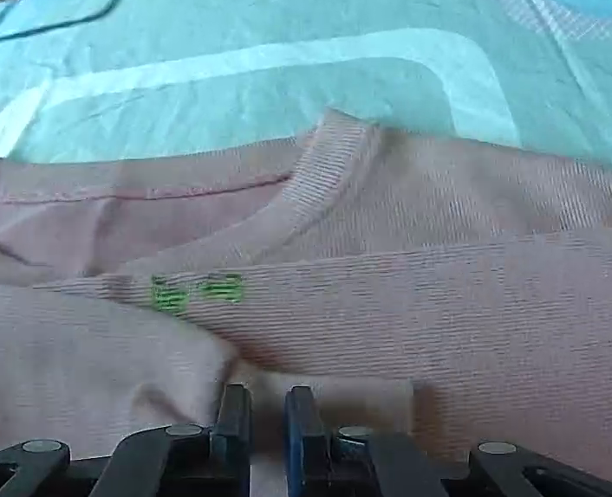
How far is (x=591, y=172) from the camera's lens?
0.719ft

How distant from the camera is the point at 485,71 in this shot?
0.279 m

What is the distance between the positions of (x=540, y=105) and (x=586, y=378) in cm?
13.5

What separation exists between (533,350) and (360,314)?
0.052 meters

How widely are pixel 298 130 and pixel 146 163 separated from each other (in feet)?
0.214

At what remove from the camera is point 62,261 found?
0.228 m

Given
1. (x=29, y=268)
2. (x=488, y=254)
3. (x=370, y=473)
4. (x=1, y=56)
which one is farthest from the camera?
(x=1, y=56)

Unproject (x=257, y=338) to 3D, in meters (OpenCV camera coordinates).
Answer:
(-0.014, 0.027, 0.191)

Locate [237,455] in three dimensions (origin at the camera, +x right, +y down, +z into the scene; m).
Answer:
(-0.010, 0.032, 0.098)

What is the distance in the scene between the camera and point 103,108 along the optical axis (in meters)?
0.304

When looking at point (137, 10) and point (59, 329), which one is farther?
point (137, 10)

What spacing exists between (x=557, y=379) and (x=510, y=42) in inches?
7.33

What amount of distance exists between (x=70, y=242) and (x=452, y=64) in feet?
0.606

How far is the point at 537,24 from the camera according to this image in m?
0.300

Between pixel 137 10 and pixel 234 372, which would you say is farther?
pixel 137 10

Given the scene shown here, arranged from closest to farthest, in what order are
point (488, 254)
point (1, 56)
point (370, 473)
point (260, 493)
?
point (370, 473), point (260, 493), point (488, 254), point (1, 56)

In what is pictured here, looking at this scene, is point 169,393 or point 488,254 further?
point 488,254

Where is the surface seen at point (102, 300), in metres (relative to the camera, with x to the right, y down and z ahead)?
(-0.066, 0.017, 0.205)

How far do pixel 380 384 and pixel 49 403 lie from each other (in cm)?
9.9

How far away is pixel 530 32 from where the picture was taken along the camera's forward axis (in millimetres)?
297

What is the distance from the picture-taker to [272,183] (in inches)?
9.62

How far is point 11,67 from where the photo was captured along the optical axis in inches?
13.86

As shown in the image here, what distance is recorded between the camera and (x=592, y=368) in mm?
167
